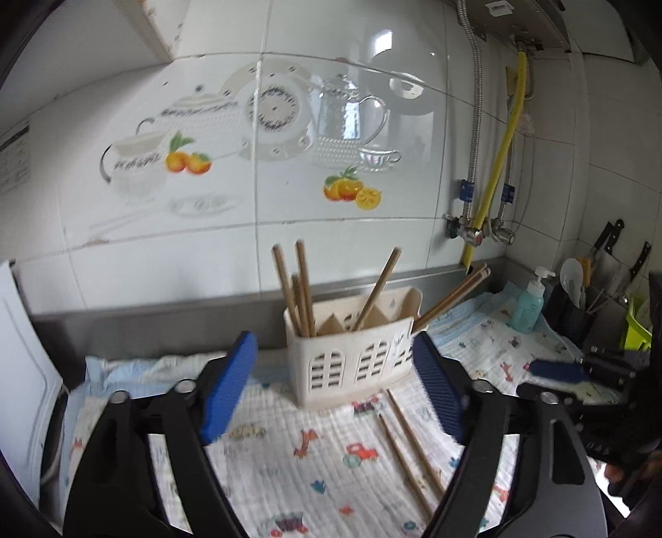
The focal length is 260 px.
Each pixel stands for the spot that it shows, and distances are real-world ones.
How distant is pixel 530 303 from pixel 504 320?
0.088 meters

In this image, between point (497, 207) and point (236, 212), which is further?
point (497, 207)

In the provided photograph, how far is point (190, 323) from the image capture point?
1.105 feet

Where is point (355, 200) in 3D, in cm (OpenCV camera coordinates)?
(3.4, -10.5, 38.7)

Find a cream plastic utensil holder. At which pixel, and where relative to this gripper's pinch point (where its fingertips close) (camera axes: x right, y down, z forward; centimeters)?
(352, 364), offset (2.3, 8.4, 16.6)

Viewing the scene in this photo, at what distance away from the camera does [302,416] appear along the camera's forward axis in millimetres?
305

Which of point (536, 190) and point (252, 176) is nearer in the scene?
point (252, 176)

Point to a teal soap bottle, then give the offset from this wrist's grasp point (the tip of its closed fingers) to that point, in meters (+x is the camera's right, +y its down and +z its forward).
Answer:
(528,306), offset (0.447, 0.054, 0.327)

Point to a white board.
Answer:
(20, 352)

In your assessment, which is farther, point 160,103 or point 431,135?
point 431,135

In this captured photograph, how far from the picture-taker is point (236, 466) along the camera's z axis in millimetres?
220

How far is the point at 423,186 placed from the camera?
0.423m

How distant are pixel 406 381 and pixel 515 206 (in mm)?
553

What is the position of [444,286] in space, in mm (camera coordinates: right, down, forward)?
(240, 40, 515)

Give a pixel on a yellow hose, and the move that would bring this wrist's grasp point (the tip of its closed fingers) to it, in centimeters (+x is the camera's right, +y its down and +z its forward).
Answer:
(496,177), offset (33.3, -21.9, 29.1)

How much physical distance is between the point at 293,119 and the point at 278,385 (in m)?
0.384

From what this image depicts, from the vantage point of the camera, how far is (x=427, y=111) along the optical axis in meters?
0.363

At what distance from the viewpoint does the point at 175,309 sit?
32.1 centimetres

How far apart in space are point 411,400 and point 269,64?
521 millimetres

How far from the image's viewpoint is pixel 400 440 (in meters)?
0.272

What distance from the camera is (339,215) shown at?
0.388 metres
